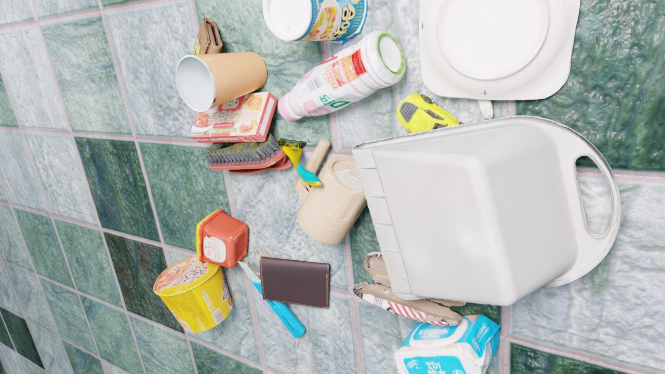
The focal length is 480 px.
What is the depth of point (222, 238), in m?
0.84
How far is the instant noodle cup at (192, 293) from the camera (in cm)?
95.4
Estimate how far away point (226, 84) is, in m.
0.66
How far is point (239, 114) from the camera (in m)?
0.75
